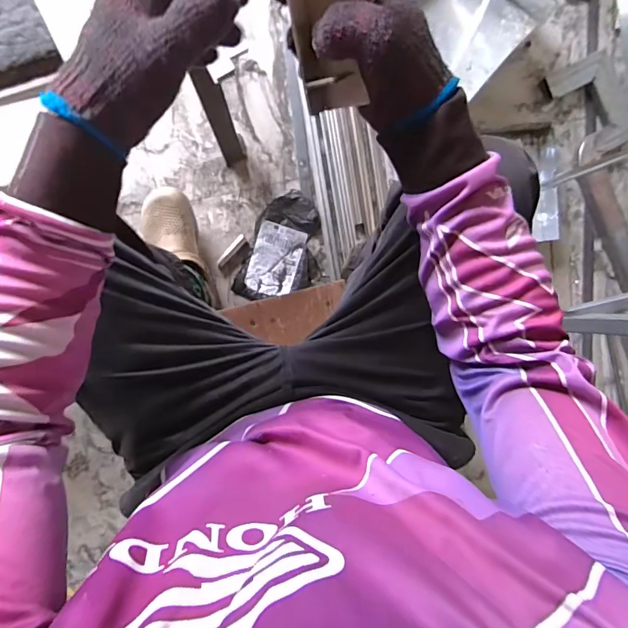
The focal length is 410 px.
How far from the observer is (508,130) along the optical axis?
0.895m

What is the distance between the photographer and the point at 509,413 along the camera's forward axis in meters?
0.306

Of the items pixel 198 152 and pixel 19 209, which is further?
pixel 198 152

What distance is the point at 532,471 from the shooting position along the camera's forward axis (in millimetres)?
267

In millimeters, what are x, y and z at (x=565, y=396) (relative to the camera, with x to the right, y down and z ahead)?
(182, 60, 299)

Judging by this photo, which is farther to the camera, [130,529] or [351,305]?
[351,305]

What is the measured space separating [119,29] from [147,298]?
0.243 meters

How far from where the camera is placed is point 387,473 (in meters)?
0.291

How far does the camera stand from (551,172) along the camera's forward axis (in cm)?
86.3

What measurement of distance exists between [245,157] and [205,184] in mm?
100

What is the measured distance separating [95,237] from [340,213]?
25.03 inches

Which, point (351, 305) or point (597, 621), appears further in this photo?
point (351, 305)

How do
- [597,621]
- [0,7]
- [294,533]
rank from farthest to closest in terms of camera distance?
[0,7], [294,533], [597,621]

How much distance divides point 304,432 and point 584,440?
0.200 metres

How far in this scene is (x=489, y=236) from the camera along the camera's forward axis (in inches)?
12.69

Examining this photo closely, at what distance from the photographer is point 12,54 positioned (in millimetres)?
445

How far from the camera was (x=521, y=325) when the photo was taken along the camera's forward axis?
0.323 m

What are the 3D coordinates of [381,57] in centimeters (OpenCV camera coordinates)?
(4.4, -16.9, 27.2)

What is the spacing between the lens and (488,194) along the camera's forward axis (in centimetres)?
32.2

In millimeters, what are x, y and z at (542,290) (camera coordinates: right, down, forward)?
(182, -19, 329)

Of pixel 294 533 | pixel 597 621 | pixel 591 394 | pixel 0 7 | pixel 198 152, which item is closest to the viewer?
pixel 597 621

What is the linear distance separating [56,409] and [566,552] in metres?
0.335

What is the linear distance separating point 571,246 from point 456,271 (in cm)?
74.7
